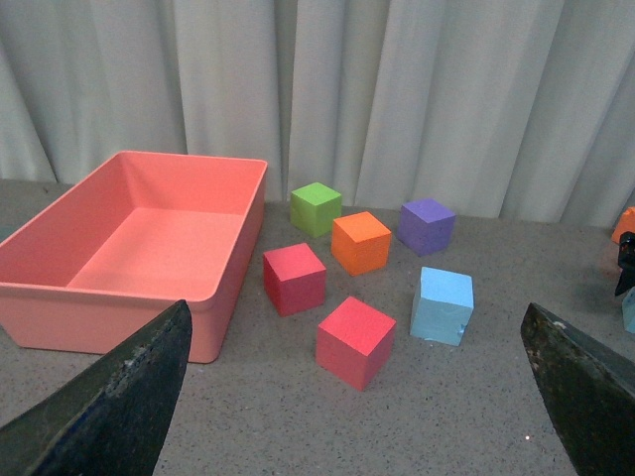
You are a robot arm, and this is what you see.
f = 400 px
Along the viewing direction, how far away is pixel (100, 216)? ~57.7cm
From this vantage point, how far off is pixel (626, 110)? ~62.0cm
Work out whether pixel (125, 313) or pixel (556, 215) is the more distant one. pixel (556, 215)
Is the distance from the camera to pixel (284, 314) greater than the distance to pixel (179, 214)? no
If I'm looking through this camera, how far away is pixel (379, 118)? ~62.4cm
